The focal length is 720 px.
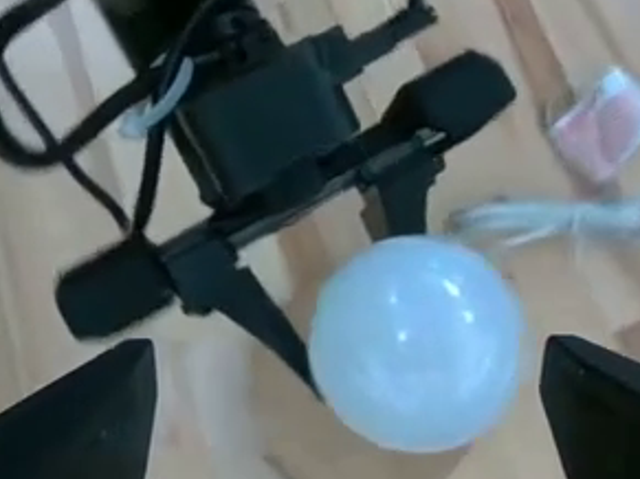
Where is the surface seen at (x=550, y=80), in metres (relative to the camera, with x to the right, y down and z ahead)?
(0.167, -0.116, 0.526)

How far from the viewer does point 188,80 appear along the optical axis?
9.43 inches

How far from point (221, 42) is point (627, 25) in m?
0.39

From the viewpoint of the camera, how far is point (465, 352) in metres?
0.18

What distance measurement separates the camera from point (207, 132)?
213mm

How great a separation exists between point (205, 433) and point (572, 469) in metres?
0.39

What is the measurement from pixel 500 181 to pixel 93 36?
31.8 cm

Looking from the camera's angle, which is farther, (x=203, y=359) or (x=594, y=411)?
(x=203, y=359)

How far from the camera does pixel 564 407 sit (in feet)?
0.33

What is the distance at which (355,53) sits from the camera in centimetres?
23.5

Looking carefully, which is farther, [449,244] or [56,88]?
[56,88]

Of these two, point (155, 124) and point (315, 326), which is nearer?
point (315, 326)

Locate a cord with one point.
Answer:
(555, 220)

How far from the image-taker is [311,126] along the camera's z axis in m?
0.22

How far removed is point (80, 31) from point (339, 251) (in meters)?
0.26

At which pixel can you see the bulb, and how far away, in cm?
(416, 341), 18.2 cm

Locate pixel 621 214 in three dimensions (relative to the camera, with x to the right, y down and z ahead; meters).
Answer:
(0.200, -0.017, 0.482)

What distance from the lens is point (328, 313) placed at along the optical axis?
19.1cm

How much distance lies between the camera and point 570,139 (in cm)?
50.7
